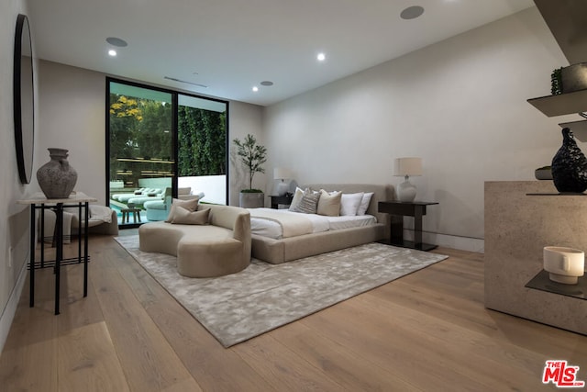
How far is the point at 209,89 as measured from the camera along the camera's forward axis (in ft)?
20.5

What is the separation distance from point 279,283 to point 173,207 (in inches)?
87.9

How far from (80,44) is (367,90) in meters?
4.73

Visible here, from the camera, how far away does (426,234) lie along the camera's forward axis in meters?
4.43

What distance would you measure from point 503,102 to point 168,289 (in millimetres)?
4494

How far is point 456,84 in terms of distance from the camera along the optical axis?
4070mm

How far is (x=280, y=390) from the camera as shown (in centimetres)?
128

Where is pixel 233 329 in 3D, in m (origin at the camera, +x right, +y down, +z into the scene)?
(-0.39, 0.86, 1.80)

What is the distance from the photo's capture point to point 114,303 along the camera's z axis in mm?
2207

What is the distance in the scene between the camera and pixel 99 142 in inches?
210

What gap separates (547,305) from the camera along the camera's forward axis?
1.88 metres

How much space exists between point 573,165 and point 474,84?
3150mm

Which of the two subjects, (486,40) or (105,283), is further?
(486,40)

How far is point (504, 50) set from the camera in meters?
3.61

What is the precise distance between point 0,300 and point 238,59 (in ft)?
14.4

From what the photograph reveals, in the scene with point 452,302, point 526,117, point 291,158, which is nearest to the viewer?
point 452,302

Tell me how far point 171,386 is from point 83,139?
5.46 m

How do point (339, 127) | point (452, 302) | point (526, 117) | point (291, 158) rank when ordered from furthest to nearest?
point (291, 158), point (339, 127), point (526, 117), point (452, 302)

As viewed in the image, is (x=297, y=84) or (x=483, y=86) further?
(x=297, y=84)

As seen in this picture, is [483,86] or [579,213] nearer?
[579,213]

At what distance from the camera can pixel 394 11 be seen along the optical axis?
3.45 meters

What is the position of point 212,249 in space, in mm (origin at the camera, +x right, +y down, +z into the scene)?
(-798, 523, 2754)

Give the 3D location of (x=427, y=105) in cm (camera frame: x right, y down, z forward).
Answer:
(210, -142, 439)
